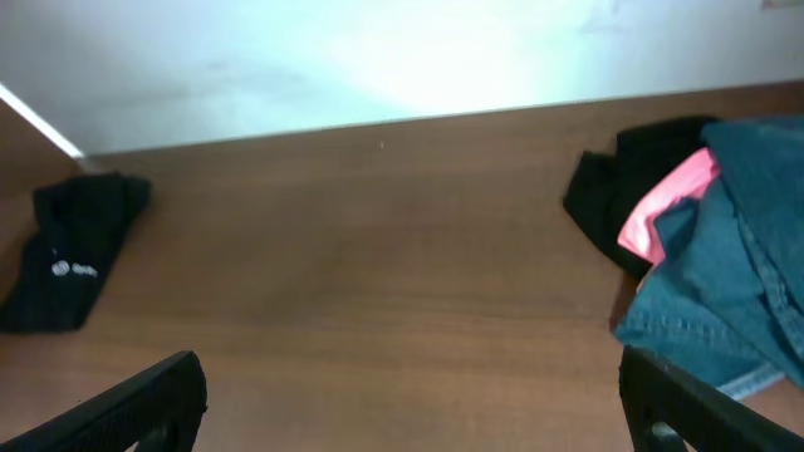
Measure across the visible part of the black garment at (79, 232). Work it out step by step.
Real span ≈ 28.5 cm
Edges: (51, 330), (97, 176)
Span in the image = √((97 − 51)² + (330 − 176)²) = 161 px
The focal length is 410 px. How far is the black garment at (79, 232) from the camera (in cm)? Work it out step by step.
Depth = focal length × real span / span in the image = 410 × 28.5 / 161 = 72.6 cm
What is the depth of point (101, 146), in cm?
99.1
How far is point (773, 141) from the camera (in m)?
0.463
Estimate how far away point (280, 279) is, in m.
0.643
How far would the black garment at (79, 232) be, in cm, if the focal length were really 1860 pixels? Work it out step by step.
Depth = focal length × real span / span in the image = 1860 × 28.5 / 161 = 329.3 cm
